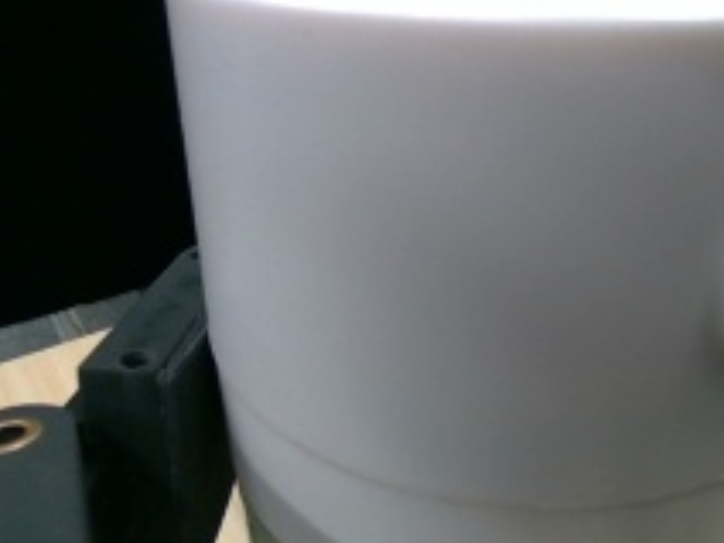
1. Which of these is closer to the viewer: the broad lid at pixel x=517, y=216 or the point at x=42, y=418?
the broad lid at pixel x=517, y=216
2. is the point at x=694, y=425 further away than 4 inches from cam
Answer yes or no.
no
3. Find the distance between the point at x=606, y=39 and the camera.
~1.7 inches
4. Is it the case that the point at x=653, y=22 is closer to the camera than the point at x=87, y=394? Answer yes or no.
yes
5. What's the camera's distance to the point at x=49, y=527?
~2.6 inches
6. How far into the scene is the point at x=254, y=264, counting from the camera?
~2.5 inches
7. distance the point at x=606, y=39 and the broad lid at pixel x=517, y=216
~0.5 inches
